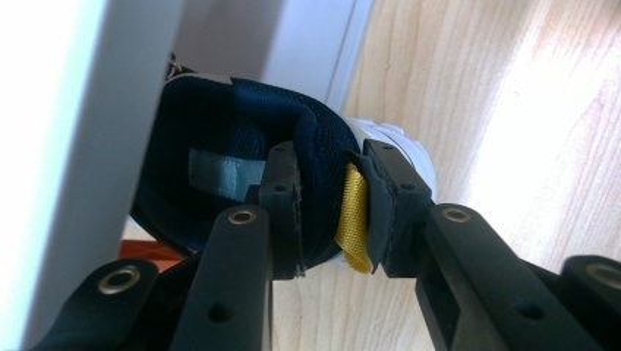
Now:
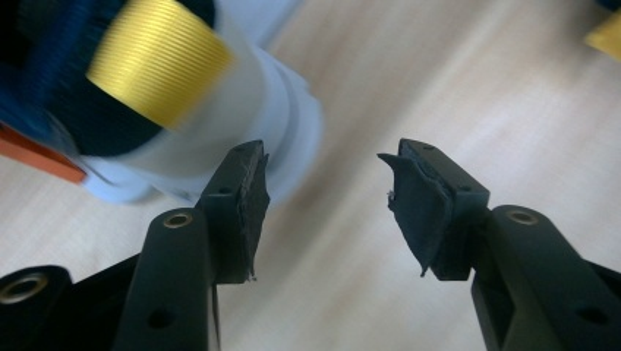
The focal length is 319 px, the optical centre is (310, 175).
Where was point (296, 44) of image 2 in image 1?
[369, 89]
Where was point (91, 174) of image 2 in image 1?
hidden
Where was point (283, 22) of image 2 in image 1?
[352, 75]
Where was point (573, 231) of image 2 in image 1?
out of view
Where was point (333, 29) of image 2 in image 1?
[397, 64]
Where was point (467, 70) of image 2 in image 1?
[541, 52]
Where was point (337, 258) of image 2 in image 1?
hidden
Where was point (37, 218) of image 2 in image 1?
hidden
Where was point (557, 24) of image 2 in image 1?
out of view
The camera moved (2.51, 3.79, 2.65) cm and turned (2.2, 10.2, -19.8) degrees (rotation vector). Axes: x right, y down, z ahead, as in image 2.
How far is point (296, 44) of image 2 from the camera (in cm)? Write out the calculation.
Match in image 1: (369, 89)
Lens distortion: small
Without the rotation = (369, 89) rotated by (-2.2, -10.2, 19.8) degrees = (335, 118)
Disparity in y = 118 - 44 = 74 px
Pixels from centre = 118 - 175 = -57 px
Depth = (focal length · move down - pixels from centre · move ahead) / disparity = (319 · 3.79 - (-57) · 2.65) / 74 = (1209.01 - (-151.05)) / 74 = 1360.06 / 74 = 18.4 cm
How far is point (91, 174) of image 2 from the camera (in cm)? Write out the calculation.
Match in image 1: hidden, so can't triangulate
Estimated depth ≈ 16.9 cm
